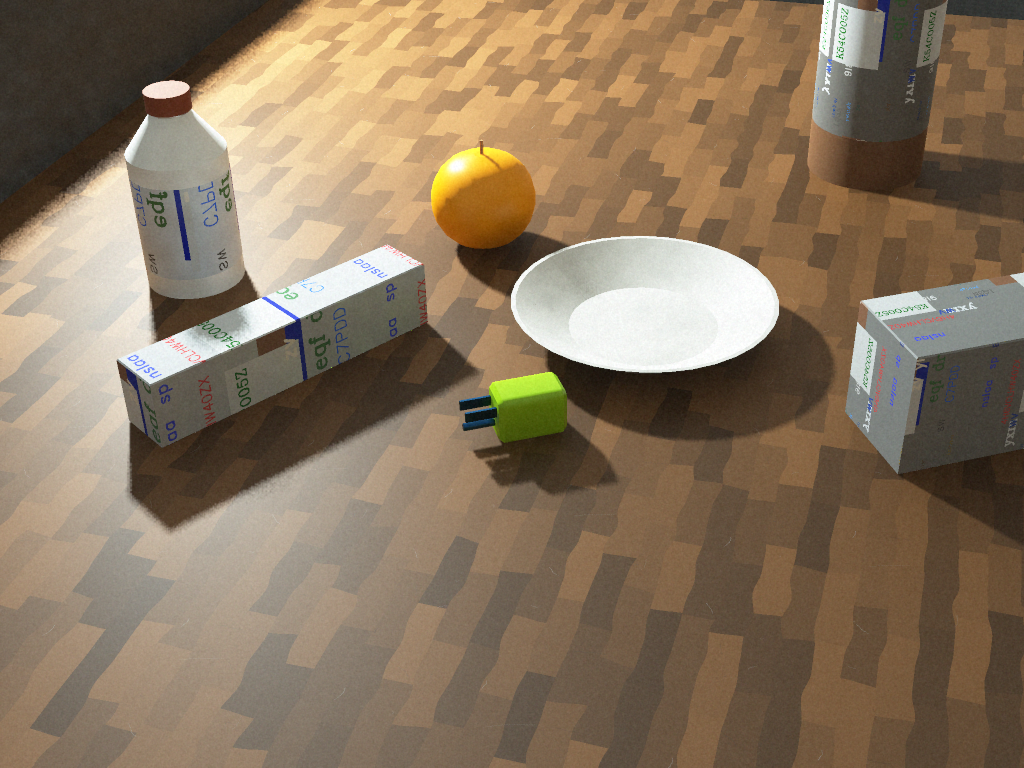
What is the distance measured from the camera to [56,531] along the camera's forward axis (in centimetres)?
75.4

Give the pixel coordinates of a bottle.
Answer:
(183, 198)

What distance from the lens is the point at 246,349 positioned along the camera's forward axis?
82.7 cm

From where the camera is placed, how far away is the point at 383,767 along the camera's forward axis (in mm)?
616

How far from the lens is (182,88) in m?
0.909

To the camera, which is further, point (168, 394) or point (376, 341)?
point (376, 341)

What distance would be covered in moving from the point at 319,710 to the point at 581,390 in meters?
0.288

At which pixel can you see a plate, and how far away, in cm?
[645,304], 93.1 cm

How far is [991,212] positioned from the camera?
1.039m

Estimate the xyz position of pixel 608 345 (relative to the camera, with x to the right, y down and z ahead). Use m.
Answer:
(0.061, -0.024, 0.890)

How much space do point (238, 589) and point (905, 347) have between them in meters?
0.371

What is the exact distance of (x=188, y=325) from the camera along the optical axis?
3.046 feet

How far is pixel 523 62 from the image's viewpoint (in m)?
1.307

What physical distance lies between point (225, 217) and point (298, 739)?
1.395 feet

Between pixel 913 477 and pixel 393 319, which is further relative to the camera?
pixel 393 319

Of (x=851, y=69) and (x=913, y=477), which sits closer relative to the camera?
(x=913, y=477)

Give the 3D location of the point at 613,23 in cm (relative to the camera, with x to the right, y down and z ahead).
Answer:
(10.1, -35.7, 138.9)

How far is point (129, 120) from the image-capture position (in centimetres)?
121.3

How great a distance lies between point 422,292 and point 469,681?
1.061ft
